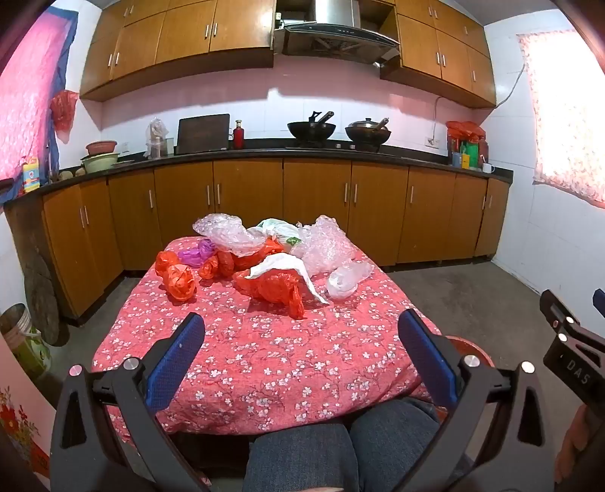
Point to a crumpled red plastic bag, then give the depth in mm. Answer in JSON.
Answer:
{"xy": [276, 288], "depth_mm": 344}

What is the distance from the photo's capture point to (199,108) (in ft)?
4.783

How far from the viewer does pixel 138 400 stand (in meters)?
0.048

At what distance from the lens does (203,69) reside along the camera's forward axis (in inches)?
49.75

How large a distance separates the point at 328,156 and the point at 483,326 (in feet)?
4.192

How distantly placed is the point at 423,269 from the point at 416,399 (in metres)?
1.483

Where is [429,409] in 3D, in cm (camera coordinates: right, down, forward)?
(19.5, 25.0, 25.1)

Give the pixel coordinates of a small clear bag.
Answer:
(346,278)

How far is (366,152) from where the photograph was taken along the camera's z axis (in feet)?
4.027

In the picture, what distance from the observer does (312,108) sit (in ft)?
5.134

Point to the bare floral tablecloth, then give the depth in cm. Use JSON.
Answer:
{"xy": [265, 360], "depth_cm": 27.4}

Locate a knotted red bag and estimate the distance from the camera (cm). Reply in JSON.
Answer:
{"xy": [180, 282], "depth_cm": 35.4}

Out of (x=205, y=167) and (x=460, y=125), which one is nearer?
(x=205, y=167)

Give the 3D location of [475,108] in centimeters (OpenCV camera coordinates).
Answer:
(175.3, -139.6, 154.7)

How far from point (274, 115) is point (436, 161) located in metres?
1.480

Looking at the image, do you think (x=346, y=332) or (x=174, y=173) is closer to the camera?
(x=346, y=332)

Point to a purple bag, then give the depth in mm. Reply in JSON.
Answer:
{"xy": [197, 252], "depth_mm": 498}

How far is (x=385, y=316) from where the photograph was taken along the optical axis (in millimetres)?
355

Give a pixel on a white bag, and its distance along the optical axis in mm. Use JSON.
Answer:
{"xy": [287, 267], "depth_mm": 350}

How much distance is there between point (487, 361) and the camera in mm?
458

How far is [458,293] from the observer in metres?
1.247

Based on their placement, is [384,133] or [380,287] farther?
[384,133]

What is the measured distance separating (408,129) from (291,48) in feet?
3.847
